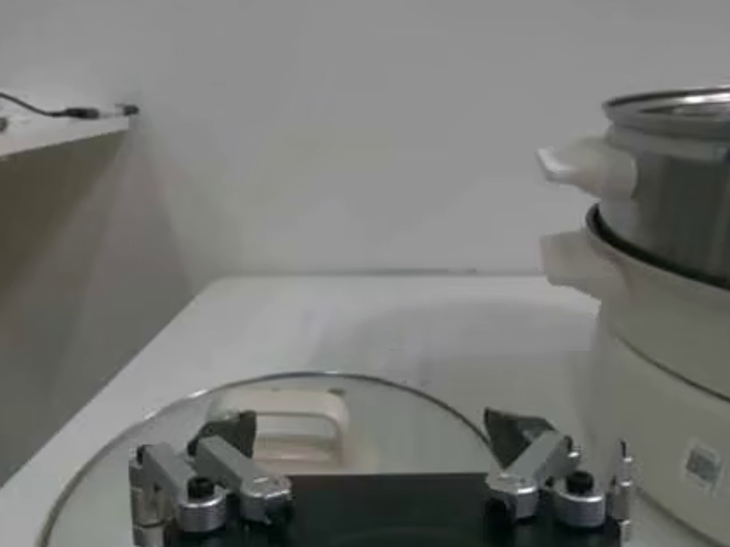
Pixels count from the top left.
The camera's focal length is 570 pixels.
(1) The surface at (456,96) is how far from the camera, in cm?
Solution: 65.4 centimeters
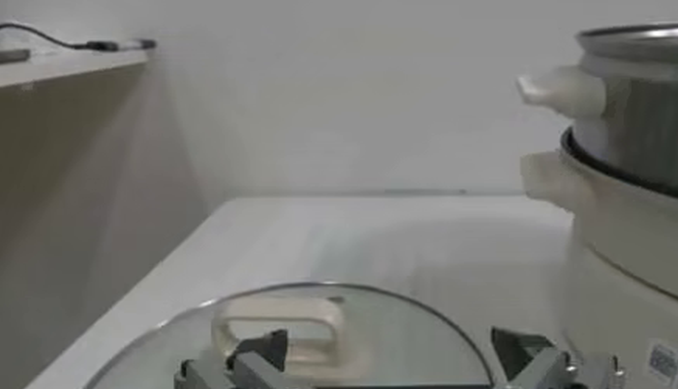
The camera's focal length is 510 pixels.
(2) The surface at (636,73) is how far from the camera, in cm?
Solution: 26.0 centimeters
